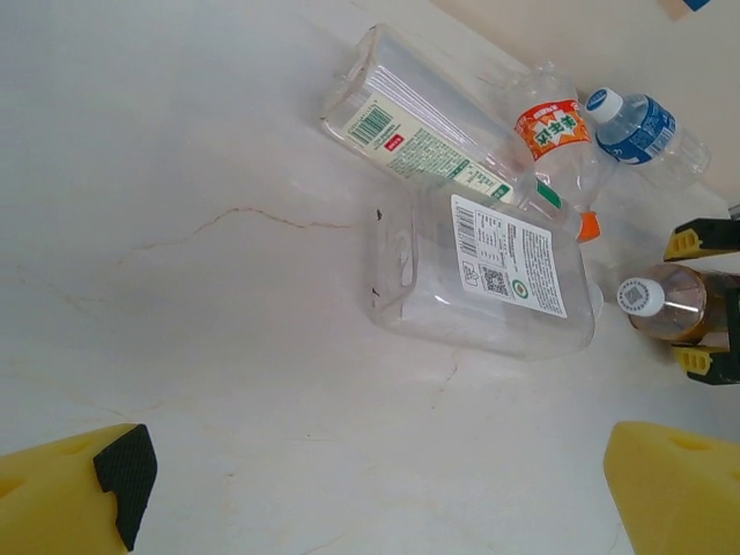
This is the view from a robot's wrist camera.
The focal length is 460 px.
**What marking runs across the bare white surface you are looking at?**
A thin, wavy reddish-brown line

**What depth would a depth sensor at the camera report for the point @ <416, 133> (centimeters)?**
Approximately 25.8 cm

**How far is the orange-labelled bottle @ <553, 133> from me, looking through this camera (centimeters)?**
Approximately 36.1 cm

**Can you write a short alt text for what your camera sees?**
Several clear plastic bottles lie on a stained white surface, with yellow gripper parts at the edges of the view.

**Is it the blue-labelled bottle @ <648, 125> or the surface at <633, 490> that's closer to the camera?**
The surface at <633, 490>

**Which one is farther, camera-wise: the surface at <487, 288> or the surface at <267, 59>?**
The surface at <267, 59>

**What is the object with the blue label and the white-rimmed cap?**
It is a clear plastic drink bottle.

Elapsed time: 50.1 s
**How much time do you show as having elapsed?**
50.1 s

